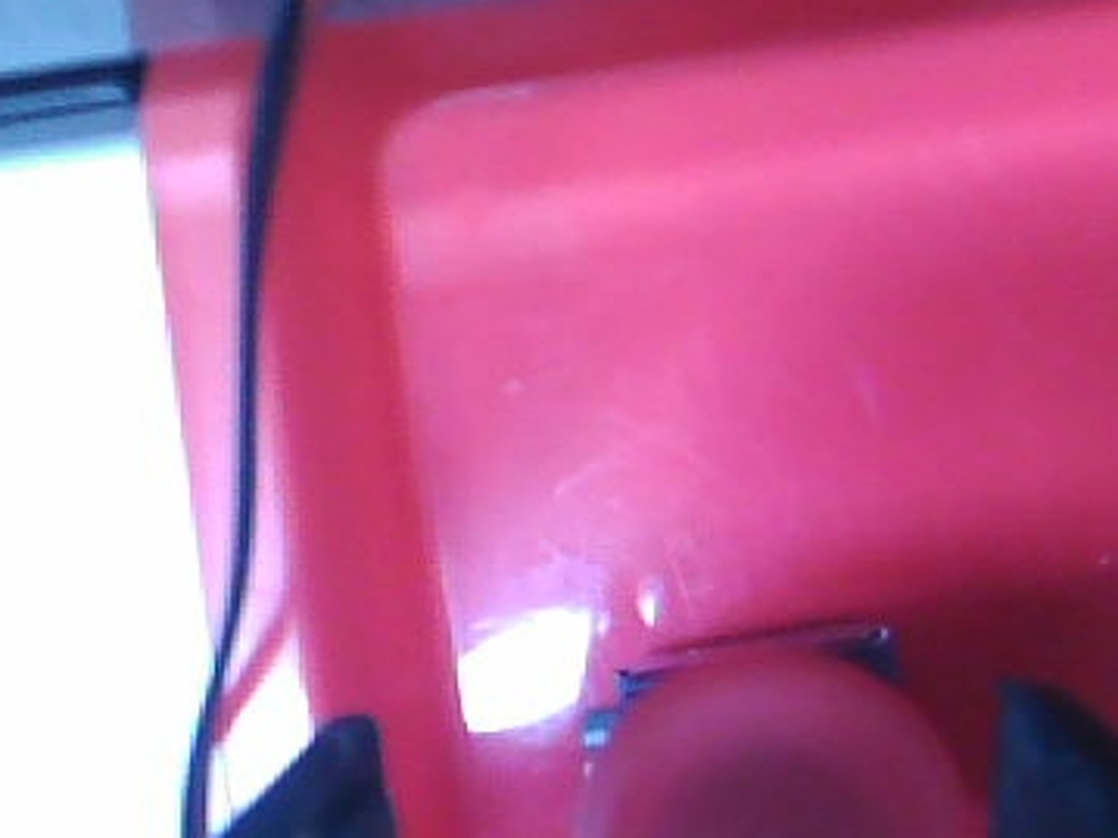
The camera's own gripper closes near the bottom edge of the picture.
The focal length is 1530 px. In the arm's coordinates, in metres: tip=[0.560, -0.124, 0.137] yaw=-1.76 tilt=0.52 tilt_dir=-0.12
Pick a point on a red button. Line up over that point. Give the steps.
Red button: at (767, 830)
Spot straight below the gripper: (727, 793)
Gap right in the picture ≈ 0.004 m
Gap up in the picture ≈ -0.003 m
Picture right, in the arm's axes = (cos(yaw), sin(yaw)) = (cos(-1.76), sin(-1.76)) = (-0.188, -0.982)
Picture up, in the arm's axes = (-sin(yaw), cos(yaw)) = (0.982, -0.188)
Move = gap right × picture right + gap up × picture up = 0.004 × (-0.188, -0.982) + (-0.003) × (0.982, -0.188) = (-0.004, -0.003) m
Goal = tip + move = (0.560, -0.124) + (-0.004, -0.003) = (0.556, -0.127) m
Length of the move = √((-0.004)² + (-0.003)²) = 0.005 m
Lined up before the move (within 0.02 m)? 0.005 < 0.02, so yes
